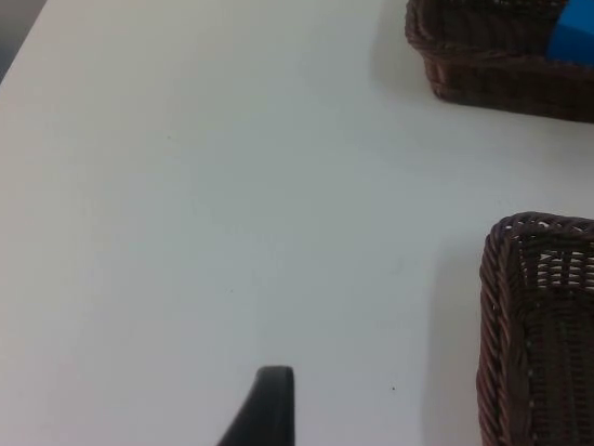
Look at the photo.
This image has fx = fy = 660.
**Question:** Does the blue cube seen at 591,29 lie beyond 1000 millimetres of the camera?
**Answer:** No

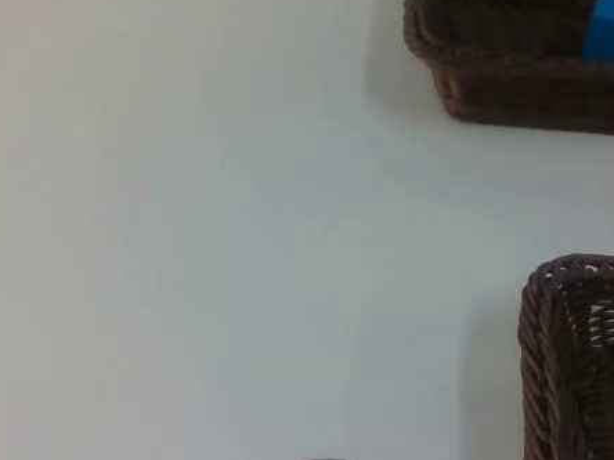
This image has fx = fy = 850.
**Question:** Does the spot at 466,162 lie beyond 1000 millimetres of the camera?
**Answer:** No

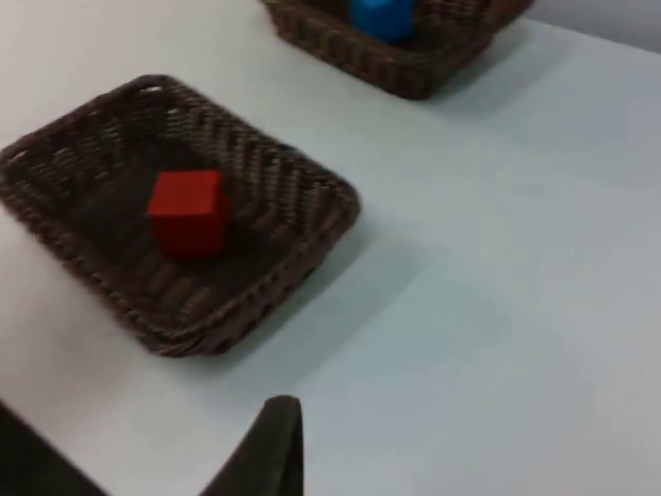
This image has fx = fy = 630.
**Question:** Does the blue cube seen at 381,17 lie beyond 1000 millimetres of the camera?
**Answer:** No

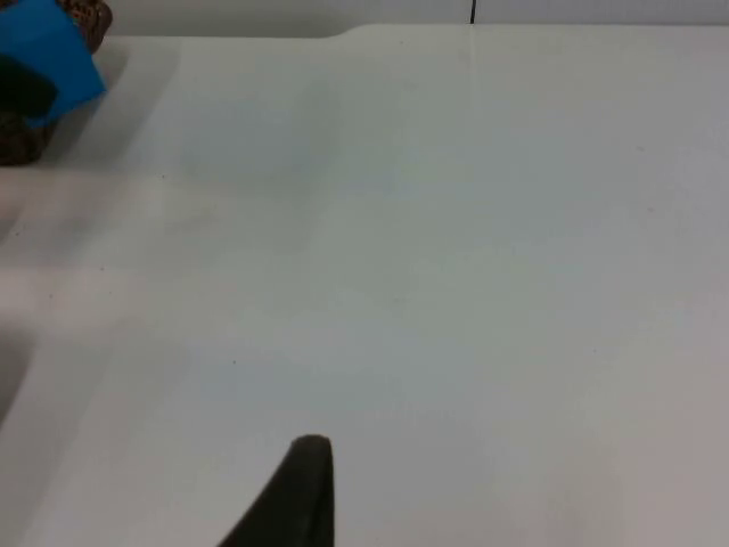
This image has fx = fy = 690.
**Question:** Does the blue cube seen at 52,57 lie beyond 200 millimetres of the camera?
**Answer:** Yes

